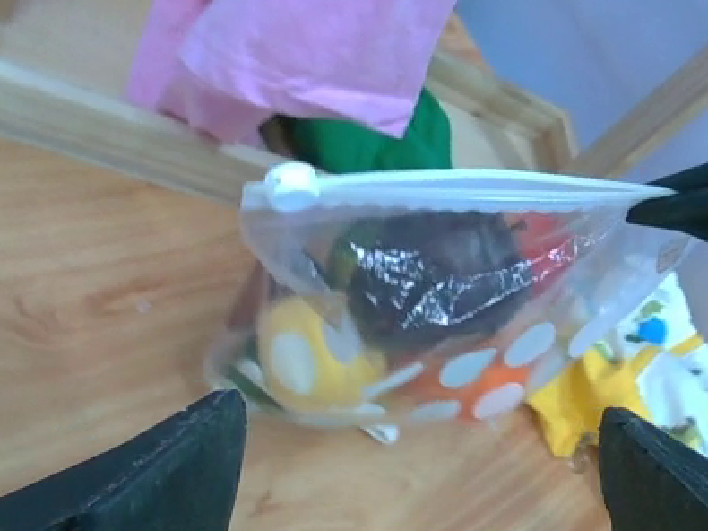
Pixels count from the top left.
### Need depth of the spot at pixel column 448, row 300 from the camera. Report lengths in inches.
Approximately 10.7 in.

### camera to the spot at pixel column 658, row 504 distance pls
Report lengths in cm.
Approximately 10.2 cm.

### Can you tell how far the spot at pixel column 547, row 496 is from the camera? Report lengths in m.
I'd estimate 0.554 m.

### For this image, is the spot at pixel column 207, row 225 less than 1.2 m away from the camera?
Yes.

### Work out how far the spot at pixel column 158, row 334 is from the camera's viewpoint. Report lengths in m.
Looks like 0.467 m.

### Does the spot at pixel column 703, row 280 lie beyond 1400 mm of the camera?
No.

